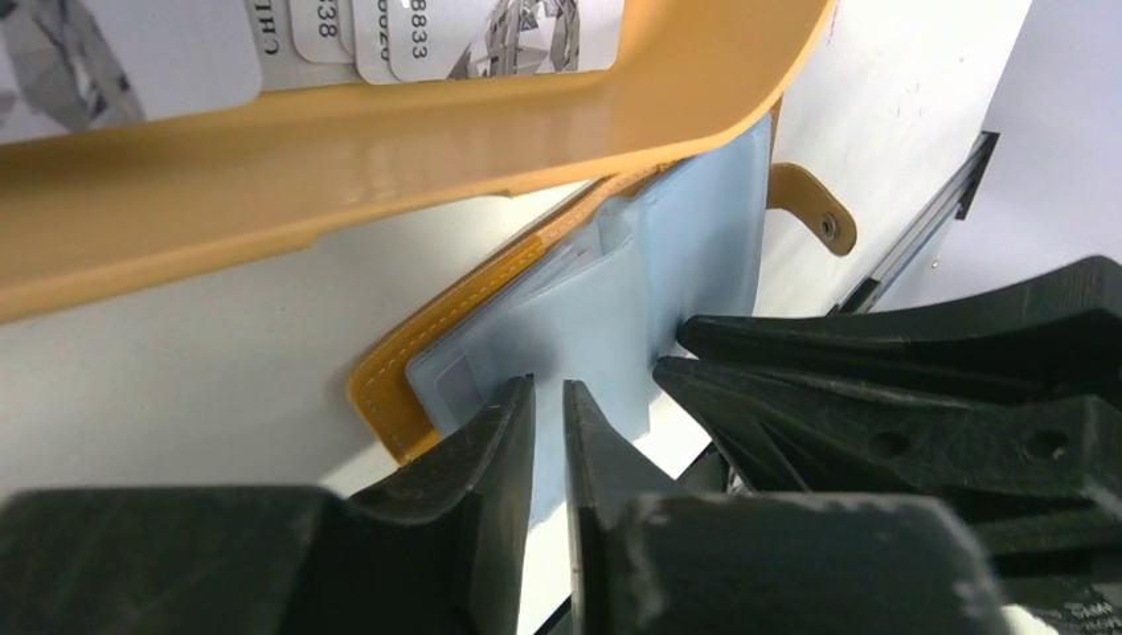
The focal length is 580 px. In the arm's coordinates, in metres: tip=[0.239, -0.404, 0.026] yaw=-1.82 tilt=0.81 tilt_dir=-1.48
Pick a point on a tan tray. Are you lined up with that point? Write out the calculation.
Tan tray: at (154, 204)
Spot straight below the gripper: (534, 375)
Gap right in the image ≈ -0.065 m
Gap up in the image ≈ 0.078 m
Image right, in the arm's axes = (cos(yaw), sin(yaw)) = (cos(-1.82), sin(-1.82)) = (-0.247, -0.969)
Image up, in the arm's axes = (-sin(yaw), cos(yaw)) = (0.969, -0.247)
Move = gap right × image right + gap up × image up = -0.065 × (-0.247, -0.969) + 0.078 × (0.969, -0.247) = (0.092, 0.044) m
Goal = tip + move = (0.239, -0.404) + (0.092, 0.044) = (0.331, -0.360) m
Distance to move = √(0.092² + 0.044²) = 0.102 m
Lined up (within 0.02 m)? 0.102 ≥ 0.02, so no
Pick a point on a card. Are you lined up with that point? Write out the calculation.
Card: at (457, 39)
Spot straight below the gripper: (534, 375)
Gap right in the image ≈ -0.013 m
Gap up in the image ≈ 0.083 m
Image right, in the arm's axes = (cos(yaw), sin(yaw)) = (cos(-1.82), sin(-1.82)) = (-0.247, -0.969)
Image up, in the arm's axes = (-sin(yaw), cos(yaw)) = (0.969, -0.247)
Move = gap right × image right + gap up × image up = -0.013 × (-0.247, -0.969) + 0.083 × (0.969, -0.247) = (0.084, -0.008) m
Goal = tip + move = (0.239, -0.404) + (0.084, -0.008) = (0.323, -0.412) m
Distance to move = √(0.084² + (-0.008)²) = 0.084 m
Lined up (within 0.02 m)? 0.084 ≥ 0.02, so no
